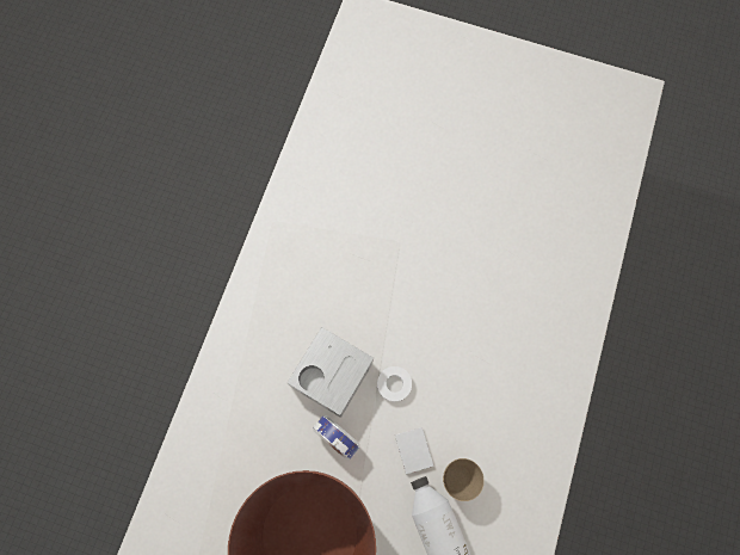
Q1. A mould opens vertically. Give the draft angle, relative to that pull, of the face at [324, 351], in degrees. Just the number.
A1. 88

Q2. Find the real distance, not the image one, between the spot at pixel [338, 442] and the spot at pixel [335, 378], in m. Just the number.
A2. 0.107

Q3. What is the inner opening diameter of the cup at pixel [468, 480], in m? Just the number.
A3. 0.067

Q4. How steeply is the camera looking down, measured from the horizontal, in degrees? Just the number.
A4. 75

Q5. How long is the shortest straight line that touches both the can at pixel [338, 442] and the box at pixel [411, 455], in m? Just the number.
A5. 0.070

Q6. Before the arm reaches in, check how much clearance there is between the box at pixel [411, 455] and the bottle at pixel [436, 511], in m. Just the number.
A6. 0.015

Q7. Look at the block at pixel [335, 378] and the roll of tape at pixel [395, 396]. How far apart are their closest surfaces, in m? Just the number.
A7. 0.022

